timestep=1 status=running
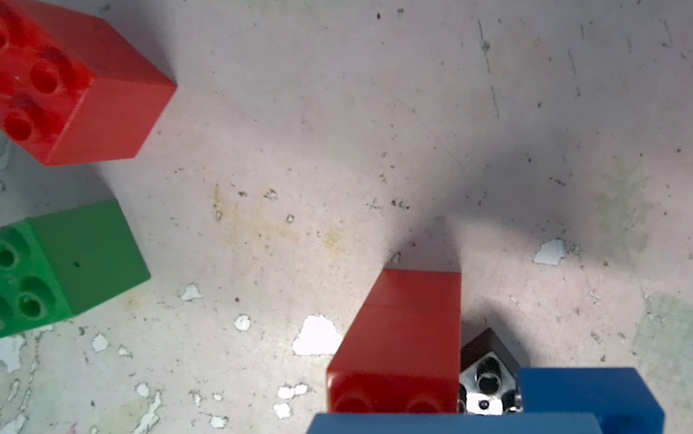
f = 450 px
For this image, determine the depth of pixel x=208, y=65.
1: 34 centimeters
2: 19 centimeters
2
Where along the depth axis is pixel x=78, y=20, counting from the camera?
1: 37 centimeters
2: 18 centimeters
2
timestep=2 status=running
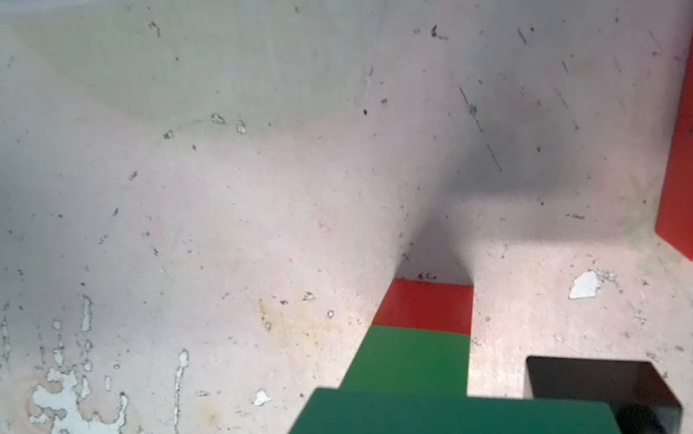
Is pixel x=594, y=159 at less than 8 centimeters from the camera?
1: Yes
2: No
2
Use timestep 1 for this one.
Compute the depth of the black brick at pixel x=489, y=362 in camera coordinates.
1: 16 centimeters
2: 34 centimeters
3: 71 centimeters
1
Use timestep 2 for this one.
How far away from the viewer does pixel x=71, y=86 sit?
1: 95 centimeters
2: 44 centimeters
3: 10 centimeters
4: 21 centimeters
4
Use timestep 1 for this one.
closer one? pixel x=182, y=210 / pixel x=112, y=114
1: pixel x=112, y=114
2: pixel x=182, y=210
1
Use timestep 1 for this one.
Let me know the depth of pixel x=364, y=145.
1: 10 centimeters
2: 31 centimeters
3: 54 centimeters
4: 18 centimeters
4
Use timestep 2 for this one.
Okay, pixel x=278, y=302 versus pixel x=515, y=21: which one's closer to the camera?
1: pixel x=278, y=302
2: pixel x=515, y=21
2
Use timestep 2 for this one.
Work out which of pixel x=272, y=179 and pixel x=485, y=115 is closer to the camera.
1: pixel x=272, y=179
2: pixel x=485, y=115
2
